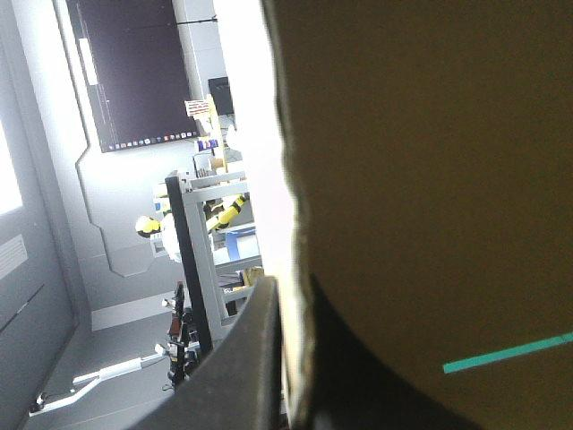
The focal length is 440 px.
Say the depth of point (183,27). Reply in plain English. The depth of point (183,27) is 520.5 centimetres.
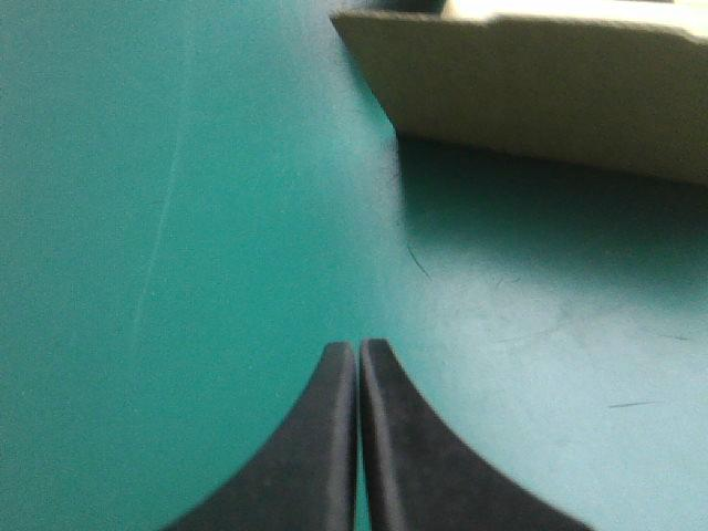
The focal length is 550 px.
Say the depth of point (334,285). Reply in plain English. The depth of point (334,285) is 26.1 centimetres.
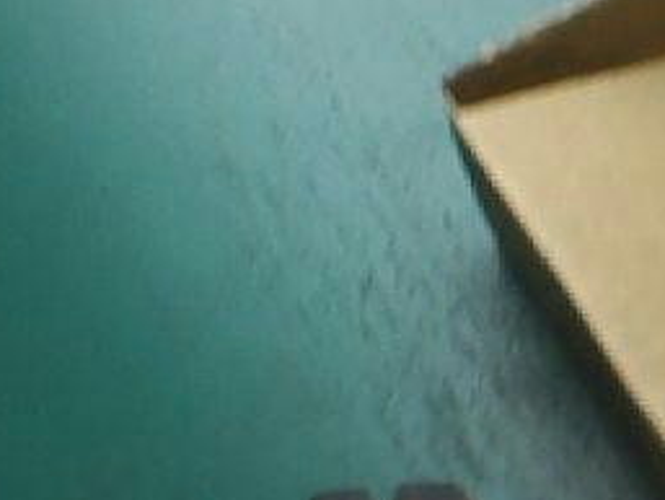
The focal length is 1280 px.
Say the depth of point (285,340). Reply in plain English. The depth of point (285,340) is 48.7 centimetres.
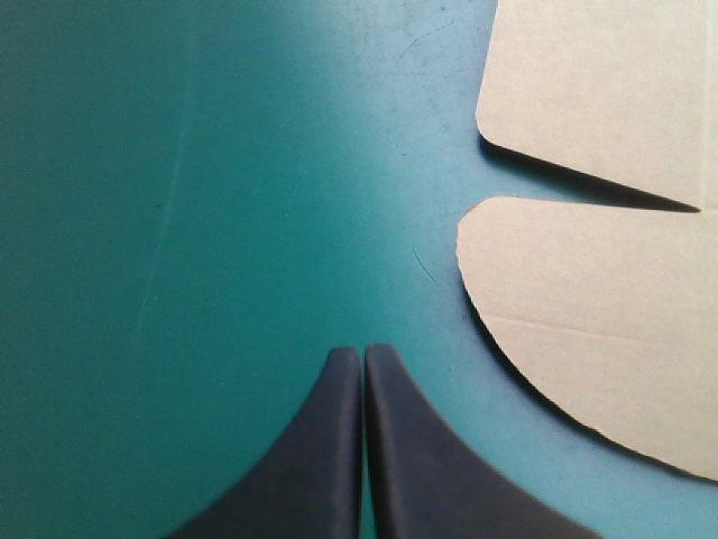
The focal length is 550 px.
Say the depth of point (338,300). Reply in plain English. The depth of point (338,300) is 25.9 centimetres.
